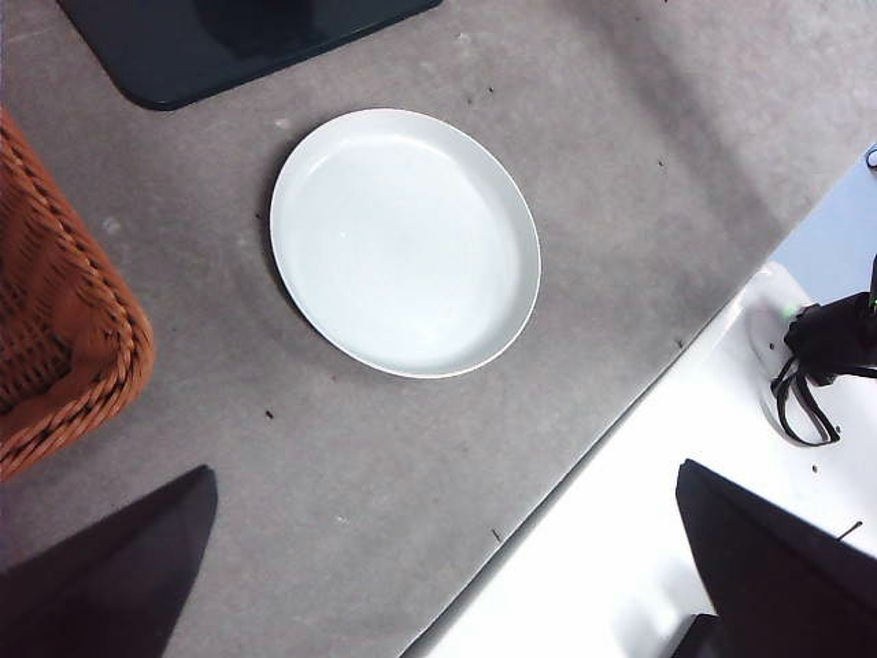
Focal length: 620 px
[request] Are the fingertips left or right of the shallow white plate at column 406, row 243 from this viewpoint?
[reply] Right.
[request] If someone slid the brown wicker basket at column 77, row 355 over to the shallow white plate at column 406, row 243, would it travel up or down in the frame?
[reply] Up.
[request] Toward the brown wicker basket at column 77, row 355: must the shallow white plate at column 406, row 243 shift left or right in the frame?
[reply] Left.
